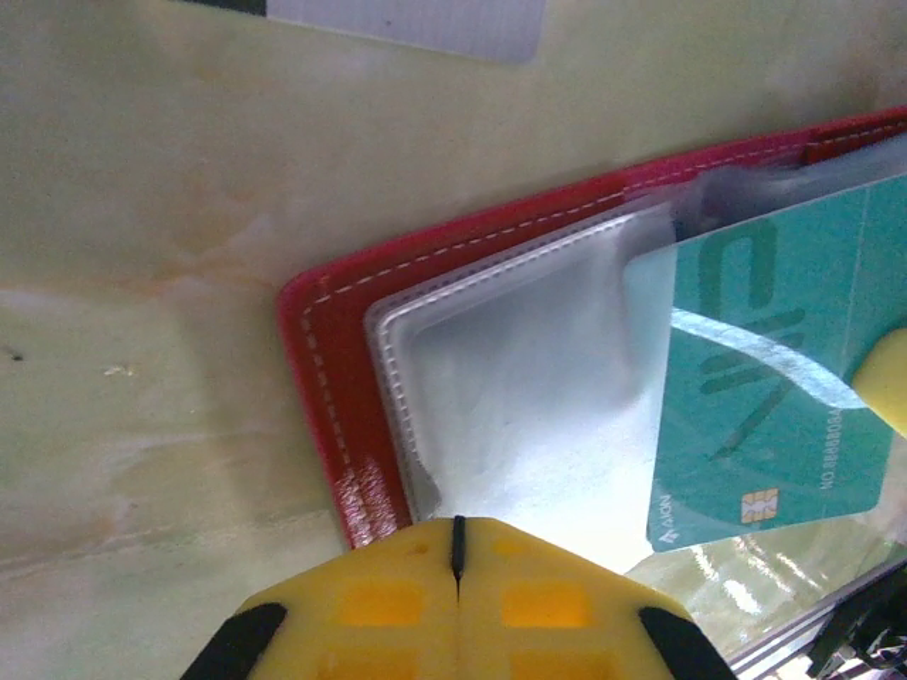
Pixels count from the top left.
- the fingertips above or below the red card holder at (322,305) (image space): below
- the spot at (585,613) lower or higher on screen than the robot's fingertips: lower
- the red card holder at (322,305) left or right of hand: left
